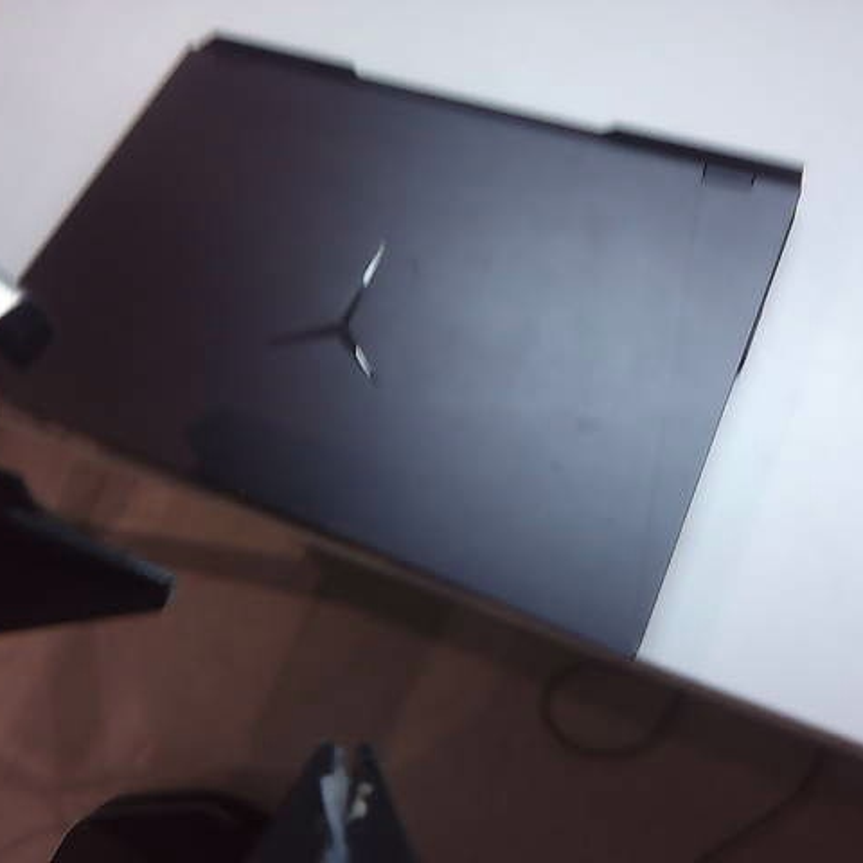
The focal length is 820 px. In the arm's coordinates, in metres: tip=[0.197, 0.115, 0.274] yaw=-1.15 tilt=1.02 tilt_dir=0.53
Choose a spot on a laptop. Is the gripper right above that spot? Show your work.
Laptop: at (444, 331)
Going straight down, the gripper lands at: (556, 834)
Offset right in the picture ≈ -0.022 m
Offset up in the picture ≈ 0.209 m
Picture right, in the arm's axes = (cos(yaw), sin(yaw)) = (cos(-1.15), sin(-1.15)) = (0.408, -0.913)
Picture up, in the arm's axes = (-sin(yaw), cos(yaw)) = (0.913, 0.408)
Move = offset right · picture right + offset up · picture up = -0.022 · (0.408, -0.913) + 0.209 · (0.913, 0.408) = (0.182, 0.105) m
Target = tip + move = (0.197, 0.115) + (0.182, 0.105) = (0.379, 0.220) m
Distance to move = √(0.182² + 0.105²) = 0.210 m
Lined up (within 0.02 m)? 0.210 ≥ 0.02, so no
